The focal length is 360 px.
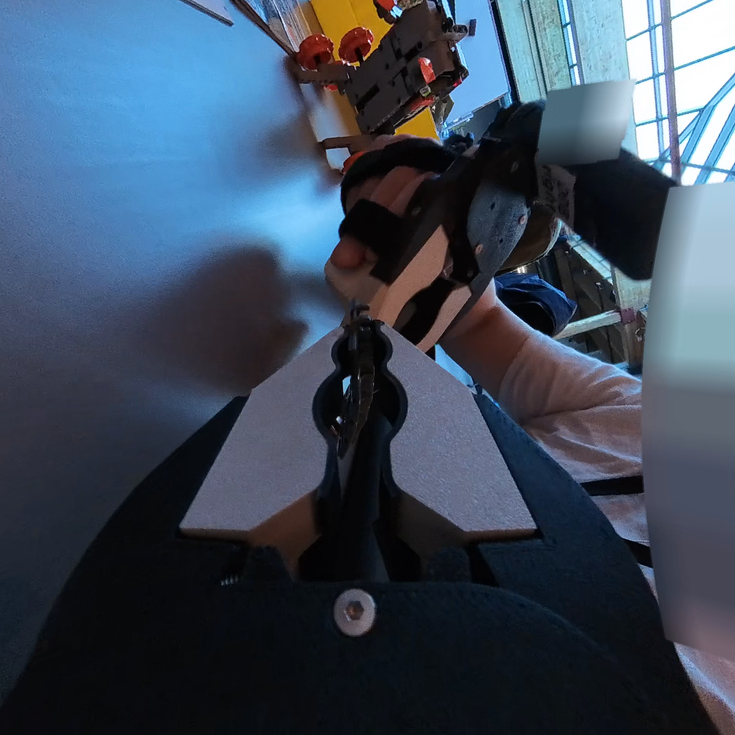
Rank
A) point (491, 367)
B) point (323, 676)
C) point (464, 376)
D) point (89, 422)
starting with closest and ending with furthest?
point (323, 676) < point (89, 422) < point (491, 367) < point (464, 376)

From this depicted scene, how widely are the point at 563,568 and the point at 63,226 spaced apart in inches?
6.07

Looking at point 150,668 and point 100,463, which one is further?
point 100,463

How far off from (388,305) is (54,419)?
13.5 centimetres

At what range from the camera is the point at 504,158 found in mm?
177

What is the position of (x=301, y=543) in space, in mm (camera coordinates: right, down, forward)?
(-13, 35, 73)

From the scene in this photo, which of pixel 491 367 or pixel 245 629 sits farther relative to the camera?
pixel 491 367

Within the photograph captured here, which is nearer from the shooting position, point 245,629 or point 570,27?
point 245,629

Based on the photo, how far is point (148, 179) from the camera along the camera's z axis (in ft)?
0.477

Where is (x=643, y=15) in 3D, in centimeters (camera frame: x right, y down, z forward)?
(379.9, -483.6, 487.4)

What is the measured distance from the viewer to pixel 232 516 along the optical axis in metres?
0.067

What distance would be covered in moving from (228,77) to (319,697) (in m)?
0.303

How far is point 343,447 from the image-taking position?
5.99 inches

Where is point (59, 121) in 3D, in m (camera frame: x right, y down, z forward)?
(-0.101, -0.081, 0.118)

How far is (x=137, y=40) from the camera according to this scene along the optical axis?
163 millimetres

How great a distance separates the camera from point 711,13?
4.721 metres

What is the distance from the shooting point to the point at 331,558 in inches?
6.98

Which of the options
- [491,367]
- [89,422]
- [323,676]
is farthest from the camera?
[491,367]

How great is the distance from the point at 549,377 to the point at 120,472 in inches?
17.30

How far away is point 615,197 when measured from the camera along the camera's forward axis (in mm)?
154

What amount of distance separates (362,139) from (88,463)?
1.333 ft

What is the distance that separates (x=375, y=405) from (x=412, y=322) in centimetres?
7.2

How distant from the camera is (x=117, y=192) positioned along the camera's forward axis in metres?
0.131
